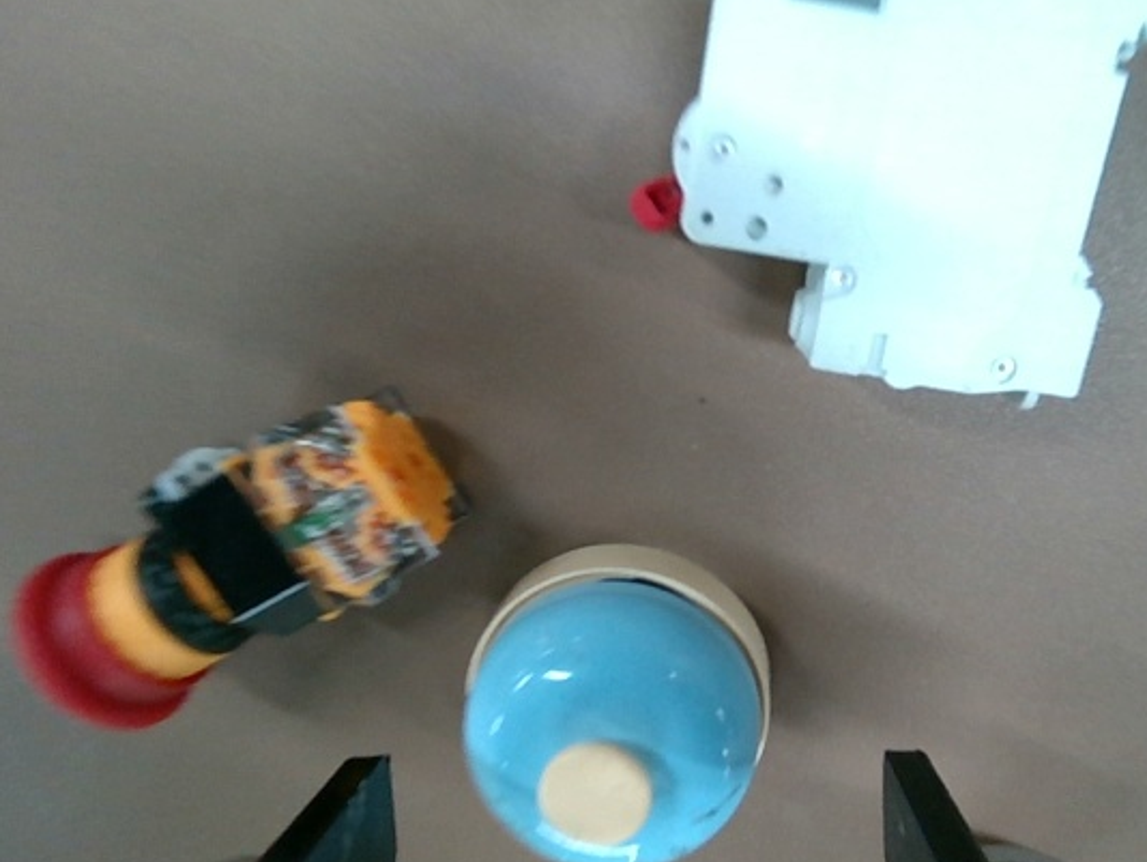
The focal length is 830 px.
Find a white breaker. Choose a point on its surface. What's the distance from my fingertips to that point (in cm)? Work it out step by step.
Where the fingertips would meet: at (637, 768), depth ≈ 16.4 cm
White breaker: at (898, 119), depth ≈ 12.1 cm
Forward = object depth - fingertip depth = 12.1 - 16.4 = -4.3 cm
Right of the fingertips ≈ 4.1 cm
Down from the fingertips ≈ -11.0 cm
Total distance = sqrt(forward^2 + right^2 + down^2) = sqrt((-4.3)^2 + 4.1^2 + (-11.0)^2) = 12.5 cm
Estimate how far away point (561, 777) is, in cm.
14.6
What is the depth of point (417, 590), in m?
0.18
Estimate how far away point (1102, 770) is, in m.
0.18
